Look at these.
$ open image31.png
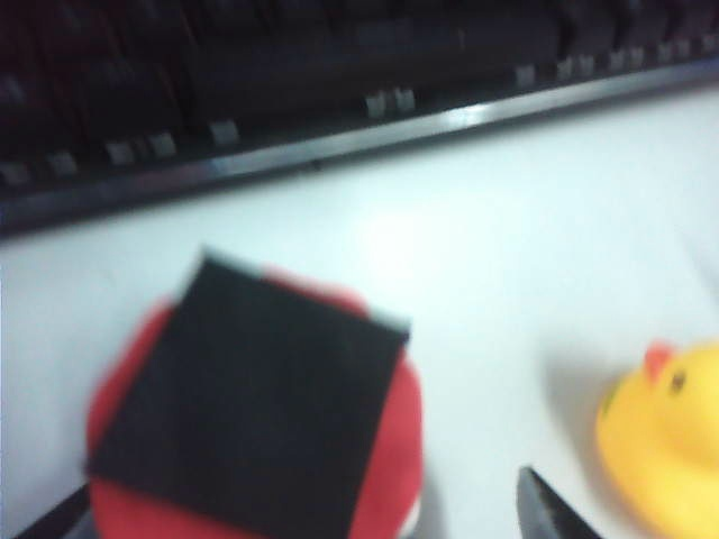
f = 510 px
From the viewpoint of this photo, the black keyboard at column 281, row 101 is 132 millimeters away.
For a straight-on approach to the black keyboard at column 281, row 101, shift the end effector 14 millimeters left and 53 millimeters up.
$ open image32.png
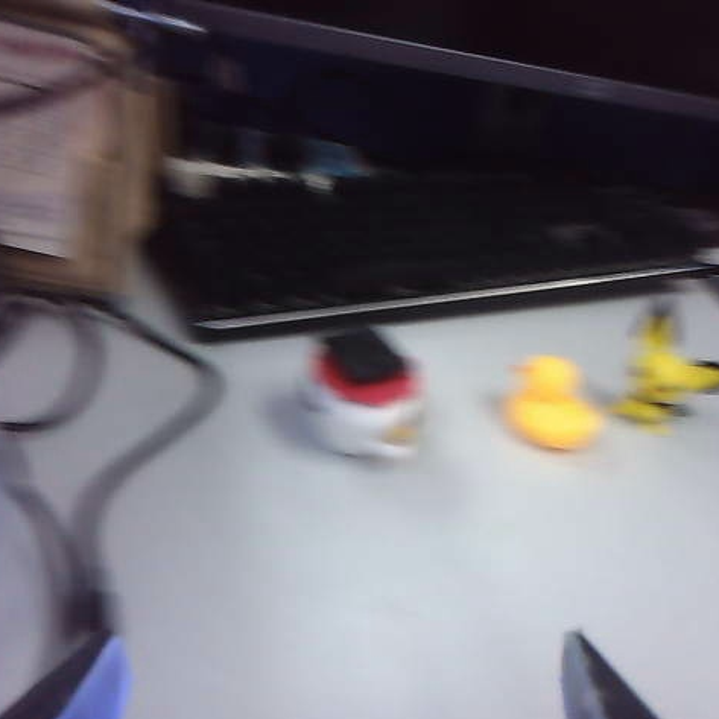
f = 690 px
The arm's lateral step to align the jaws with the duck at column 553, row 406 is 88 millimeters right.
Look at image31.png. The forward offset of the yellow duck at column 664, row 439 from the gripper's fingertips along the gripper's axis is 18 millimeters.
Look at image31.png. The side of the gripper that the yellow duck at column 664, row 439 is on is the right.
